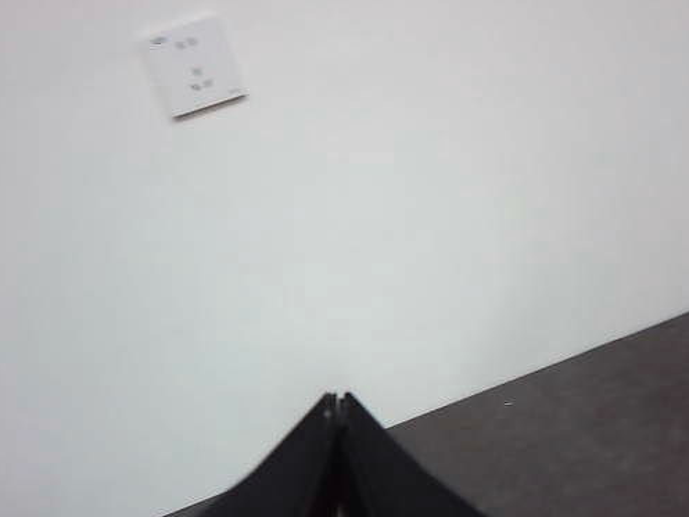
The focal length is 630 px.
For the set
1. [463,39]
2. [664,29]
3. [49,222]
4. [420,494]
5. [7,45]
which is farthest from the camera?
[664,29]

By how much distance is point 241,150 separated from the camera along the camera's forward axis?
2.363 ft

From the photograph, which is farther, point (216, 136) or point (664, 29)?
point (664, 29)

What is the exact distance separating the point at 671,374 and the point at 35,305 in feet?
2.500

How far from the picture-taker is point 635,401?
753mm

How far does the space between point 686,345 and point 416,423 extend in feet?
1.204

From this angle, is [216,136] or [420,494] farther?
[216,136]

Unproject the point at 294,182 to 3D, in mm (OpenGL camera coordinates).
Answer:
(-59, 89, -742)

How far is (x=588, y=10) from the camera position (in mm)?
772

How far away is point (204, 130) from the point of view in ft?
2.319

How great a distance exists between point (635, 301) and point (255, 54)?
0.604m

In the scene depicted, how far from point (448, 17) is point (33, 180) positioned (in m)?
0.495

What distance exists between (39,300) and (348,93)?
0.422m

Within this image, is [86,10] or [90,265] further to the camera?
[90,265]

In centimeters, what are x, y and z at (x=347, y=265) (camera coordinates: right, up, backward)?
(0.3, -0.9, -77.8)

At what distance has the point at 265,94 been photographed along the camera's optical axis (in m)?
0.712

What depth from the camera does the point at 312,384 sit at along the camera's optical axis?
80.4 cm

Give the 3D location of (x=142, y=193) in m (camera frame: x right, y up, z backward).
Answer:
(-0.227, 0.073, -0.708)

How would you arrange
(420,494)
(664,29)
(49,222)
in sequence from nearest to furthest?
1. (420,494)
2. (49,222)
3. (664,29)

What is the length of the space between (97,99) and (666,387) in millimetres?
731

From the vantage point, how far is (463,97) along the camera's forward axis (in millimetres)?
762

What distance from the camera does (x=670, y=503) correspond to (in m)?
0.597

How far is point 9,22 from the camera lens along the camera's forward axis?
648 mm
